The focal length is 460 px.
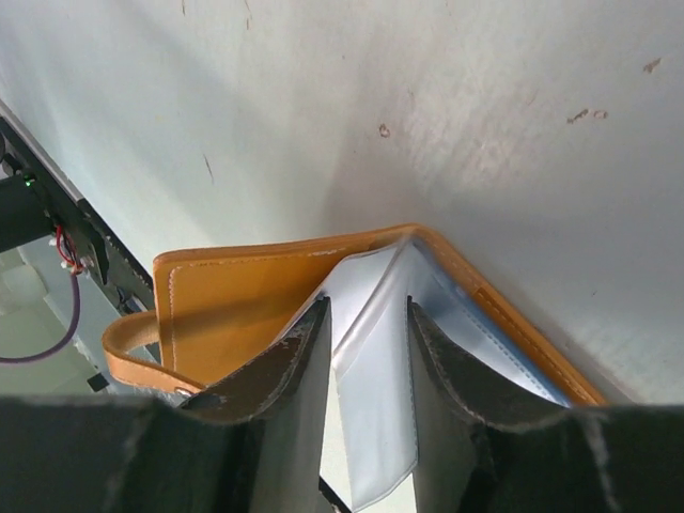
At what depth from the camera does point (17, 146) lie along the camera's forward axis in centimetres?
44.9

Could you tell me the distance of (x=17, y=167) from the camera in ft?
1.555

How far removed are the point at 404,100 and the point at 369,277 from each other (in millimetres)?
55

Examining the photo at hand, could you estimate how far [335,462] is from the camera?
0.281 m

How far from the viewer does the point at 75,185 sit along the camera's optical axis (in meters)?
0.410

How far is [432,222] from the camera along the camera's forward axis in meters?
0.140

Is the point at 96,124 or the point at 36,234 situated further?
the point at 36,234

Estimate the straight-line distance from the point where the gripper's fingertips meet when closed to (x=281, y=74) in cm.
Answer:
8.5

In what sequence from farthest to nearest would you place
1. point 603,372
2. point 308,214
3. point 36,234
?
point 36,234 → point 308,214 → point 603,372

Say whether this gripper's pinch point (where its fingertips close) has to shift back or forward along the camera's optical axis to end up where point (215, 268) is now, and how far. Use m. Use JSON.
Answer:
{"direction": "back", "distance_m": 0.025}

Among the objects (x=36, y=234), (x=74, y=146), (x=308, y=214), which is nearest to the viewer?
(x=308, y=214)

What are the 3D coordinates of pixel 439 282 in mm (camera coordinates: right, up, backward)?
(30, -8, -140)

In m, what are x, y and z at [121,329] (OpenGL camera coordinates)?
(-0.068, -0.023, -0.146)

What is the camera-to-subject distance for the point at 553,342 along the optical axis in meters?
0.127

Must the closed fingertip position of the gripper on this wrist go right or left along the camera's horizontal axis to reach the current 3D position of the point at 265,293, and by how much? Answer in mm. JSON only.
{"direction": "left", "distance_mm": 30}

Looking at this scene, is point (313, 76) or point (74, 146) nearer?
point (313, 76)

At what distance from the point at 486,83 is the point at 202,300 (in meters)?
0.093

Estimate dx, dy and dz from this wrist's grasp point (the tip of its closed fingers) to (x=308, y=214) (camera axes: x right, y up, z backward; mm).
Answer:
(-21, 34, -35)

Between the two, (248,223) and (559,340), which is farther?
(248,223)

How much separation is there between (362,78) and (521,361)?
0.310 feet

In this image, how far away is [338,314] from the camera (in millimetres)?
153

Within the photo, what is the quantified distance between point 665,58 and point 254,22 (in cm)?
12.4

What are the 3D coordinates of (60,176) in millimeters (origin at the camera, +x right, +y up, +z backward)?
(-249, 71, -421)

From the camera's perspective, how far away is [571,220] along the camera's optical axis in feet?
0.354

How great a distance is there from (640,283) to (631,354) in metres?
0.021

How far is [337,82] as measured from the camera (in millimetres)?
143
